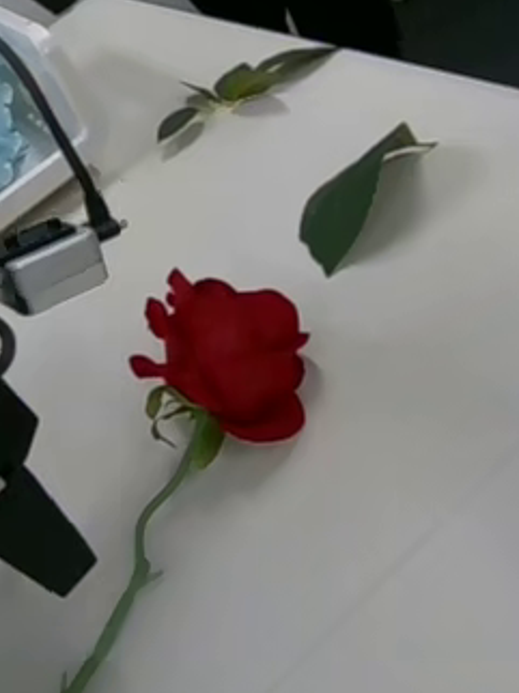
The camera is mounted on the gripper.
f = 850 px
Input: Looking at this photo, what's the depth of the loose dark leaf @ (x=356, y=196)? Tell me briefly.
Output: Approximately 475 millimeters.
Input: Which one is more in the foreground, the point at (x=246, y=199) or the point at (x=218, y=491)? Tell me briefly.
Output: The point at (x=218, y=491).
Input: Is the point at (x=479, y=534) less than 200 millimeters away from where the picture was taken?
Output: No
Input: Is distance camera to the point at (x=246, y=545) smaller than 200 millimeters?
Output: No
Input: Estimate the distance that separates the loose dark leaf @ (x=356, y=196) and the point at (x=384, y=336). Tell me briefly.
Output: It comes to 91 millimeters.
